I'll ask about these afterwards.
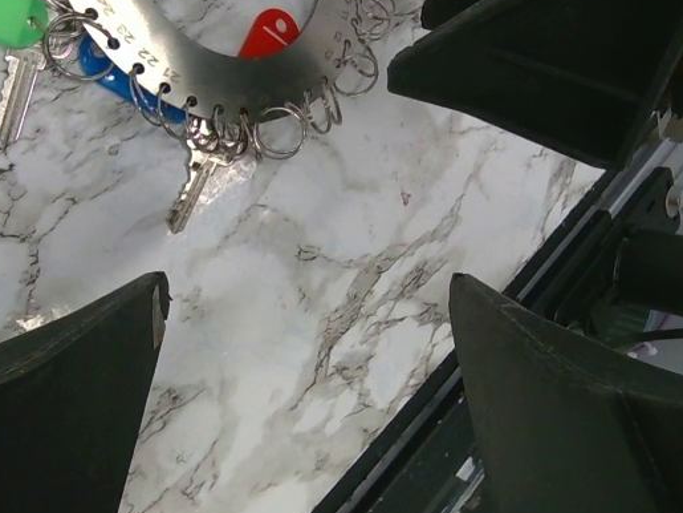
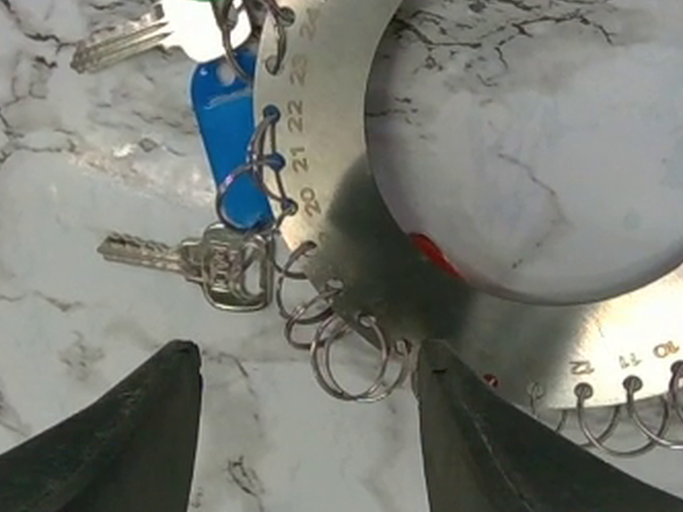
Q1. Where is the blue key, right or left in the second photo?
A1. left

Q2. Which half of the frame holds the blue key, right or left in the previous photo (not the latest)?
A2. left

